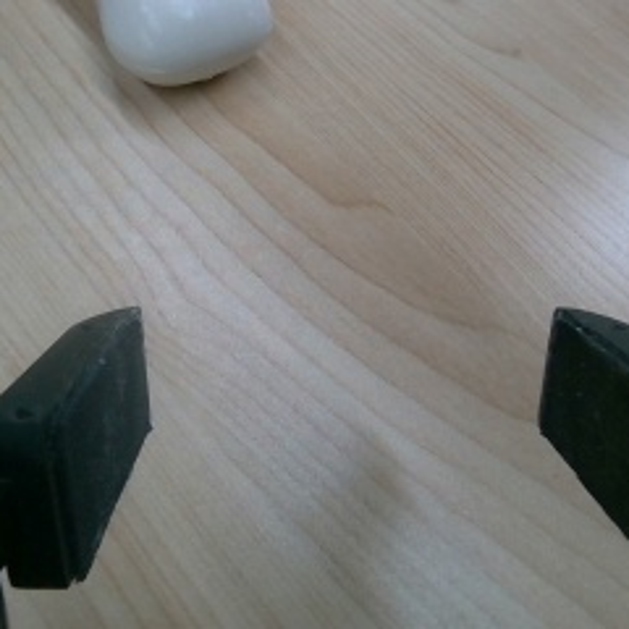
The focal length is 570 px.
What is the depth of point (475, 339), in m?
0.161
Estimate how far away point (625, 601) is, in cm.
13.8
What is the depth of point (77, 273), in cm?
15.0
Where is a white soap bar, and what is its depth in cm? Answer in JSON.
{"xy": [179, 40], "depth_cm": 16.1}
